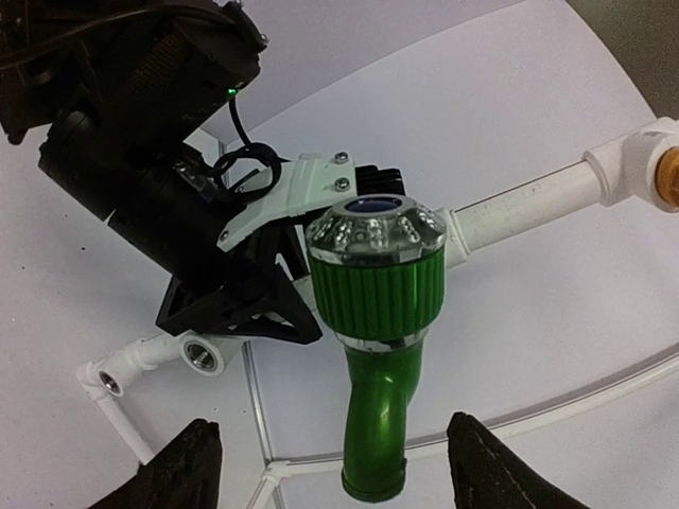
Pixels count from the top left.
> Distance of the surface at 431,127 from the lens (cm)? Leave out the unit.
66.9
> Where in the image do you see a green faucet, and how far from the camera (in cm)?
376,286, 8.4 centimetres
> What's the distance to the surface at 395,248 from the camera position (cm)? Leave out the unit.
8.3
